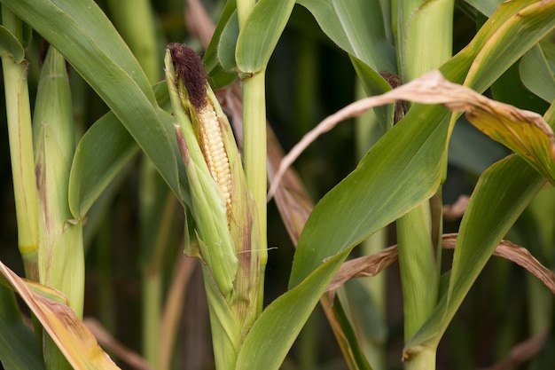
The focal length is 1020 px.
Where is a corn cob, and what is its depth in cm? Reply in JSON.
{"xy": [203, 116], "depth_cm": 80.0}
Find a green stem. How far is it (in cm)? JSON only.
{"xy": [255, 159], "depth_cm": 82.5}
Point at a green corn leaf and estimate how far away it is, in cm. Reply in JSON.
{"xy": [481, 236], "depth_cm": 84.4}
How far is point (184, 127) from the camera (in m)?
0.79
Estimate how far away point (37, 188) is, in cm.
87.6
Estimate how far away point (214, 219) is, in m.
0.79
